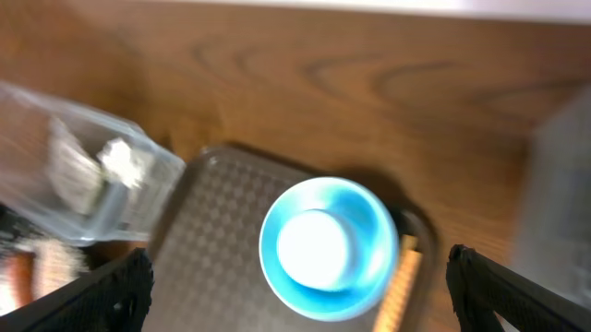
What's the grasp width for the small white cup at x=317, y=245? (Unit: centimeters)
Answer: 6.1
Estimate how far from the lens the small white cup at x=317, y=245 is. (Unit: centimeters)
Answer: 22.3
